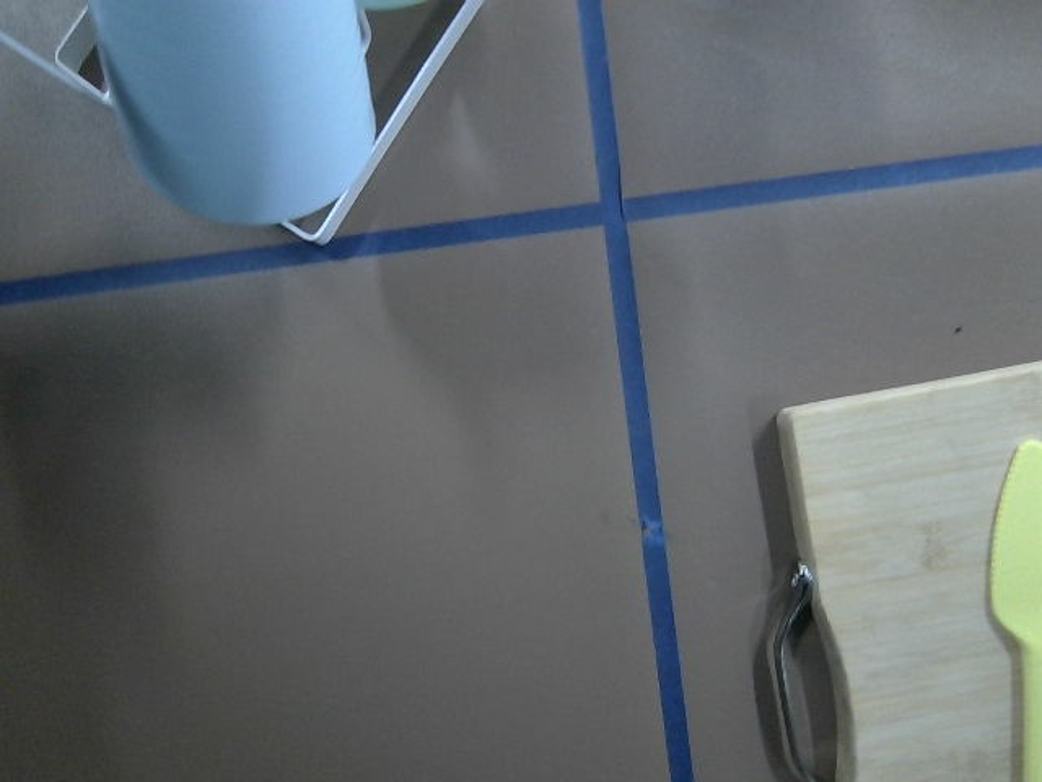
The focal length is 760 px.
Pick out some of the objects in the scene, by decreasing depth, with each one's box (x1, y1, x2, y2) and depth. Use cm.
- white wire rack: [0, 0, 484, 244], 30.9 cm
- wooden cutting board: [778, 363, 1042, 782], 29.8 cm
- light blue cup: [90, 0, 374, 225], 18.9 cm

